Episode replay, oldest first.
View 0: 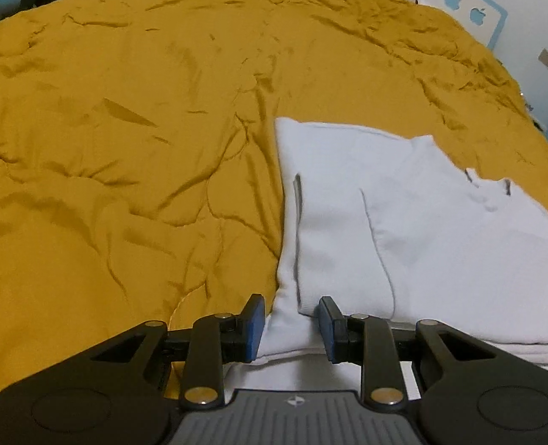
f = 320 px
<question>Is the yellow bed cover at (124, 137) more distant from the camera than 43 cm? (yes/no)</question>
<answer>No.</answer>
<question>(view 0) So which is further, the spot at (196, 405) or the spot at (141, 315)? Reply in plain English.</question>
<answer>Depth comparison of the spot at (196, 405) and the spot at (141, 315): the farther is the spot at (141, 315).</answer>
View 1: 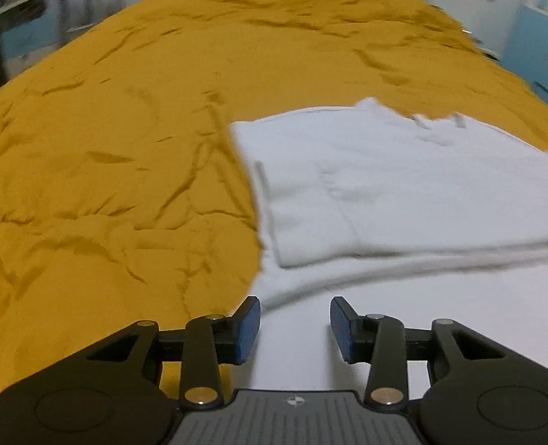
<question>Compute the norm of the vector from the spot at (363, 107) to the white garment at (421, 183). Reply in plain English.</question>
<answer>The straight-line distance between the spot at (363, 107) and the white garment at (421, 183) is 16.8 cm.</answer>
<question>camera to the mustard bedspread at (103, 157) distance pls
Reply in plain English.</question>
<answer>The depth at the mustard bedspread at (103, 157) is 30.0 cm.</answer>
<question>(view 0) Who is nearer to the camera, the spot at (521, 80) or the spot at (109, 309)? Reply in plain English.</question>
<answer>Weighing the spot at (521, 80) against the spot at (109, 309) for camera distance, the nearer is the spot at (109, 309).</answer>
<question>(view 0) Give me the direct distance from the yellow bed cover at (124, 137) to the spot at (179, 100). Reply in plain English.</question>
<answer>The Euclidean distance from the yellow bed cover at (124, 137) to the spot at (179, 100) measures 8.2 cm.</answer>
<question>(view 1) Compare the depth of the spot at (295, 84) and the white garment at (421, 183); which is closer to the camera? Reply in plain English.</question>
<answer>Between the spot at (295, 84) and the white garment at (421, 183), the lens is nearest to the white garment at (421, 183).</answer>
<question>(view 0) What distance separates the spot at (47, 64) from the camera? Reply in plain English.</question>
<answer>The image puts the spot at (47, 64) at a depth of 28.1 cm.</answer>
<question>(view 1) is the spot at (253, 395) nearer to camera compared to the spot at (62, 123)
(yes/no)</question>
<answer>Yes.</answer>
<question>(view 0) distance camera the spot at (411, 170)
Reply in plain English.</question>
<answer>The range from the camera to the spot at (411, 170) is 31.4 cm.</answer>
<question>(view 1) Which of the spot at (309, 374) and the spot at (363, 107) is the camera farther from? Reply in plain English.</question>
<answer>Between the spot at (309, 374) and the spot at (363, 107), the greater distance from the camera belongs to the spot at (363, 107).</answer>
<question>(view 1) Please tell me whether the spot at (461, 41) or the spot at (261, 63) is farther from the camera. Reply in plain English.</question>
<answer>When the spot at (461, 41) and the spot at (261, 63) are compared by camera distance, the farther is the spot at (461, 41).</answer>
